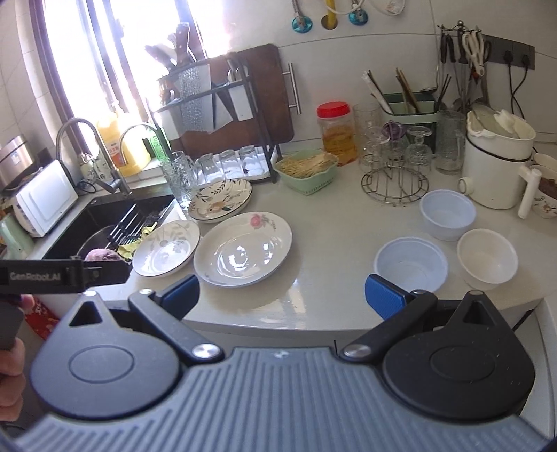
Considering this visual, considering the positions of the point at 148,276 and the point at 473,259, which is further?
the point at 148,276

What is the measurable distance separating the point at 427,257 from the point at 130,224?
0.925 m

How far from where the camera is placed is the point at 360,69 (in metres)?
0.612

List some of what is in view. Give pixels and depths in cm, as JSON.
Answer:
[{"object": "rose-print plate", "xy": [244, 249], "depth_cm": 51.8}, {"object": "white bowl", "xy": [486, 257], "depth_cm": 34.4}, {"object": "flower-patterned deep plate", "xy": [220, 200], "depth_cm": 68.9}, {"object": "translucent bowl", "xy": [411, 264], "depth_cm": 39.2}, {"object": "leaf-print plate", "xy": [166, 248], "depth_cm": 58.3}]

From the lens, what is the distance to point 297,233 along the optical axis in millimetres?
528

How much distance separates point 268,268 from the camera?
449mm

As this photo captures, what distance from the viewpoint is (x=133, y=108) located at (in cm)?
90.4

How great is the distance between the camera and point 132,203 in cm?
88.6

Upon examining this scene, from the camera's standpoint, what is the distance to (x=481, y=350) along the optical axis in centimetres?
4.4

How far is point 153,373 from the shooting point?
42 mm

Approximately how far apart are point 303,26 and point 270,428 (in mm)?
744

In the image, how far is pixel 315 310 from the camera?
37.7 centimetres

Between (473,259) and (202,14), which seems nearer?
(473,259)

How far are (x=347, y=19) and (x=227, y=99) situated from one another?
39.6 centimetres

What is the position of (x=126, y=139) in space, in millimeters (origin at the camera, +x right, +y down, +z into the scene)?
(-632, -299, 872)

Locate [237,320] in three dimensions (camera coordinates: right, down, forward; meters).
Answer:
(-0.074, 0.176, 0.391)

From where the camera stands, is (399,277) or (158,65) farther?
(158,65)

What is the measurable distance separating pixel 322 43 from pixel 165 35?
427 mm
